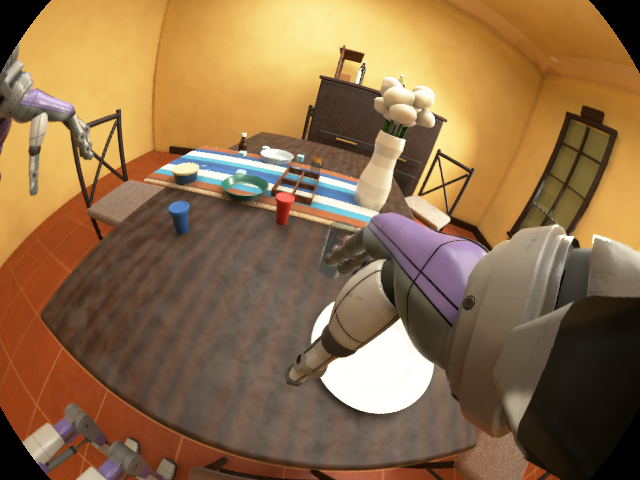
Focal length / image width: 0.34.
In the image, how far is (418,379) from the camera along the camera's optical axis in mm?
321

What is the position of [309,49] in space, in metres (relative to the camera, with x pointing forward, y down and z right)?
(1.859, -2.235, -0.123)

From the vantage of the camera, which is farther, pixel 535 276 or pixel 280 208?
pixel 280 208

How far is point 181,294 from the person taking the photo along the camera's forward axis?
0.365 metres

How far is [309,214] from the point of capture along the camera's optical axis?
672mm

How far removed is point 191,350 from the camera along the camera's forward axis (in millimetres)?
290

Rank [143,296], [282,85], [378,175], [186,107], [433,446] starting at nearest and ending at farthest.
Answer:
[433,446] < [143,296] < [378,175] < [282,85] < [186,107]

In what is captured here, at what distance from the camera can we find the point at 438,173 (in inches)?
102.46

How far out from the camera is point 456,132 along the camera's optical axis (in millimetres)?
2214

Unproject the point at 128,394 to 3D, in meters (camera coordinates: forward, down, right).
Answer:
(0.184, 0.246, -0.304)

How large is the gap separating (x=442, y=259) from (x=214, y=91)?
10.790 ft

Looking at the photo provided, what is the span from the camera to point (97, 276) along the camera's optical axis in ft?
1.009

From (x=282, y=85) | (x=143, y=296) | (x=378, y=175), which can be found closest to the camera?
(x=143, y=296)

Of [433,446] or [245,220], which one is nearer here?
[433,446]

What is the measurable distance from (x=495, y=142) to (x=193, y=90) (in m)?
4.323

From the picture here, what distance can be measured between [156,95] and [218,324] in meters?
3.855

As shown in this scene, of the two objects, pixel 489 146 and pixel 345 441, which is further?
pixel 489 146

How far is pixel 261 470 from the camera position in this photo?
1.755 ft

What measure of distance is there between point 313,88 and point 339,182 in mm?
1998

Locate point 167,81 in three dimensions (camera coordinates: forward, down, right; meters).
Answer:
(2.058, -2.371, -2.281)

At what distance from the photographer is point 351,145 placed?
195.5 centimetres

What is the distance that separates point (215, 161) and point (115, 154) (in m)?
2.882

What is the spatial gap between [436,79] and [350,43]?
1.113 metres
